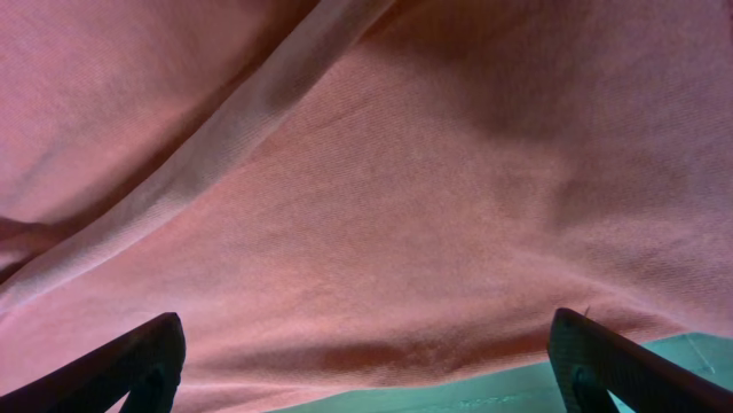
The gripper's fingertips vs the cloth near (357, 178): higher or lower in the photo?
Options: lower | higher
lower
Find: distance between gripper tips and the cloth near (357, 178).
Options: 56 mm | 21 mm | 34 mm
56 mm
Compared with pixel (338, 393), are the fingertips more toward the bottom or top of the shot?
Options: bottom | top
top
